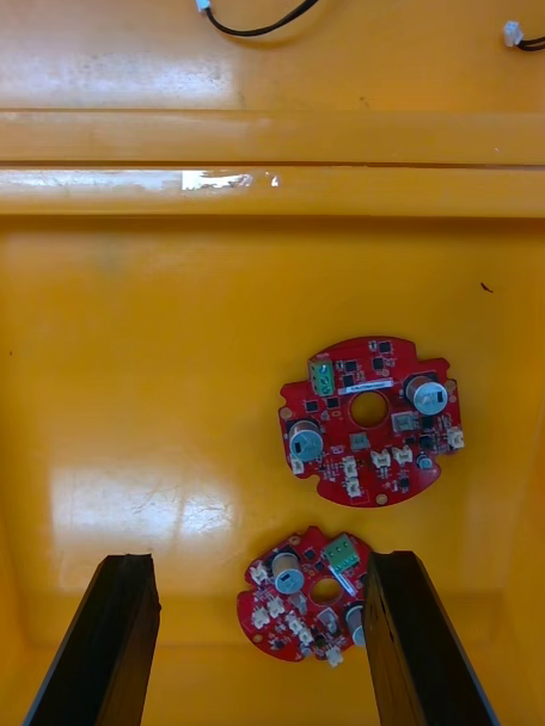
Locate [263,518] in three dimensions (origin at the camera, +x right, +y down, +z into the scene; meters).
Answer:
(-0.005, 0.090, 0.273)

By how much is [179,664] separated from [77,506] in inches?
4.99

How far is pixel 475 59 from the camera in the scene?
0.192 m

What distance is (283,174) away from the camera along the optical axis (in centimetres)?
14.9

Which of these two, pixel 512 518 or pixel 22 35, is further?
pixel 512 518

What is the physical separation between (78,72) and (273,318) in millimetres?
136

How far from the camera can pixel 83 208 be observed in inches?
5.98

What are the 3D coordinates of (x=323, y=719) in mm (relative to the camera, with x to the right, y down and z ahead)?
(30, 211, 283)

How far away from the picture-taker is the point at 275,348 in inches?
9.31

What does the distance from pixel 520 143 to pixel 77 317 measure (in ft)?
0.652

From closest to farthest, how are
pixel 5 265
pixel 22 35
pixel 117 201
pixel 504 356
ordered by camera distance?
pixel 117 201 → pixel 22 35 → pixel 5 265 → pixel 504 356

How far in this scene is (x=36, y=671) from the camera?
29.1cm

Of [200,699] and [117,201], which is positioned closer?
[117,201]

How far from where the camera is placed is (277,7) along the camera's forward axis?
0.184m

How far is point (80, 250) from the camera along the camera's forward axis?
21.6 centimetres

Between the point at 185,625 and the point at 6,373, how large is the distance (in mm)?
192

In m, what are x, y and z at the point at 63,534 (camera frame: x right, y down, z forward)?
(-0.123, 0.101, 0.275)

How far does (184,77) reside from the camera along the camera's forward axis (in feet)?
0.630

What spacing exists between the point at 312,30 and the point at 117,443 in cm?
21.7

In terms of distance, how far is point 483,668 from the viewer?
0.301 meters

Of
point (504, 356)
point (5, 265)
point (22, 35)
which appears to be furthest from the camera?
point (504, 356)

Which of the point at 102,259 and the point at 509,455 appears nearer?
the point at 102,259

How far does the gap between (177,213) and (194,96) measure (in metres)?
0.077
